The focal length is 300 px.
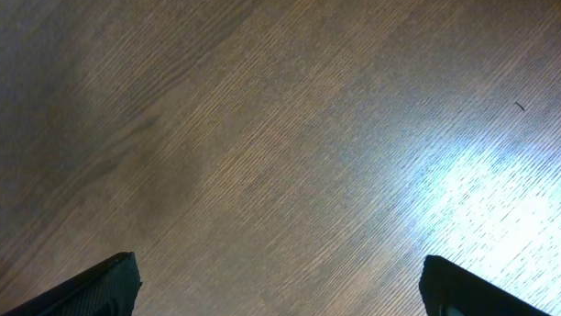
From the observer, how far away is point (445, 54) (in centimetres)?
25.0

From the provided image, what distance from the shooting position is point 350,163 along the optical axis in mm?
255

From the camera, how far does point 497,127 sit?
250mm

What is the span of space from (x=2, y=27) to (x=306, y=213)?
0.318m

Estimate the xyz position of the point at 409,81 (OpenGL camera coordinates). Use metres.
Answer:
(0.109, 0.065, -0.252)

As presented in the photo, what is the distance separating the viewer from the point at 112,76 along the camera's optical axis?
0.260 metres

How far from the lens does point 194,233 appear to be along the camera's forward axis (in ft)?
0.853

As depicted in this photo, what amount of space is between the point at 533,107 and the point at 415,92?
0.099 m

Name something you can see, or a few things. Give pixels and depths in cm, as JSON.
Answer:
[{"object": "small dark fleck", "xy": [520, 106], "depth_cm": 24.9}]

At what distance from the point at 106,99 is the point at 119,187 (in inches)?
3.11

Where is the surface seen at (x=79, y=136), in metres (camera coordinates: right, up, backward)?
(-0.180, 0.019, -0.262)

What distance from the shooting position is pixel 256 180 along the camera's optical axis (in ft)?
0.845

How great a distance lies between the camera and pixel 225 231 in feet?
0.850

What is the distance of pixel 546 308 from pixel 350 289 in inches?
6.48

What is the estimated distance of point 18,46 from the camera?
10.32 inches
